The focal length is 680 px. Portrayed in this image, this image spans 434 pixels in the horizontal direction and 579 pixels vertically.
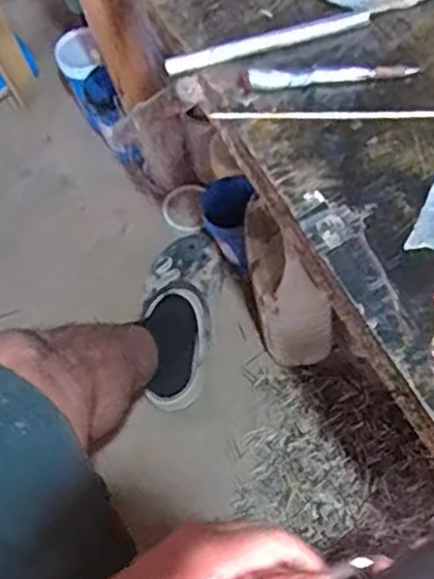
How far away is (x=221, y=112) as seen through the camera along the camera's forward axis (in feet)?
1.754

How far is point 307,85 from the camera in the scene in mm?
533

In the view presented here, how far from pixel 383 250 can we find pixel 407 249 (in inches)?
0.64

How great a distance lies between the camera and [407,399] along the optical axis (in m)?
0.433

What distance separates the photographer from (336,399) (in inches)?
36.64

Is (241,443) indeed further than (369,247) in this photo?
Yes

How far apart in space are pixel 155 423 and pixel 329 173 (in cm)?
55.8

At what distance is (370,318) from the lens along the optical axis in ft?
1.435

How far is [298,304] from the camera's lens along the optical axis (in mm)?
820

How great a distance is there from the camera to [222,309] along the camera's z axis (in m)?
1.018

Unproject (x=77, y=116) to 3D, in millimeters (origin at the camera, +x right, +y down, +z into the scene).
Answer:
(-214, -266, 1169)

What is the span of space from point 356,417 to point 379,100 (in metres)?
0.503

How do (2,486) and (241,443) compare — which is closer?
(2,486)

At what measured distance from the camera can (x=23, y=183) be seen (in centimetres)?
124.0

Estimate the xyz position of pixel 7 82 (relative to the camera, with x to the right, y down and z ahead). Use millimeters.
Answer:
(-341, -336, 1258)

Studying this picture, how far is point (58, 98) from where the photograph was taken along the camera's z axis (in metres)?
1.182

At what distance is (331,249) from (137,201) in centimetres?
72.6

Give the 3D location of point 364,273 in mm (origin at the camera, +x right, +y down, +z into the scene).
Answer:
(100, -10, 454)

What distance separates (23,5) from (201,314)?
0.778 metres

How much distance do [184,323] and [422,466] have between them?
1.266ft
